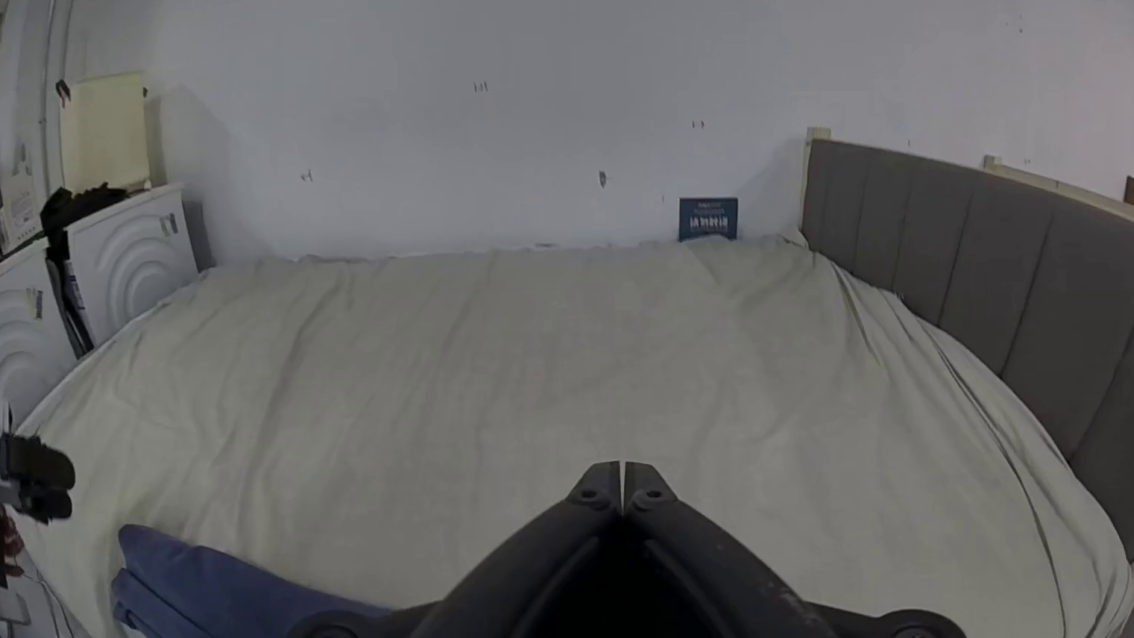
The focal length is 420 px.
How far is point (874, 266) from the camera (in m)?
0.763
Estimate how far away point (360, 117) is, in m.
1.034
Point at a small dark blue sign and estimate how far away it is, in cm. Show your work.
Pixel: (701, 216)
Endpoints: (679, 219), (736, 219)
Apparent size = 736 - 679 = 57 px
Physical size: about 17.4 cm
Distance from the camera = focal length * physical size / apparent size = 420 * 17.4 / 57 = 128.2 cm
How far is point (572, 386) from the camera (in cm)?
54.1
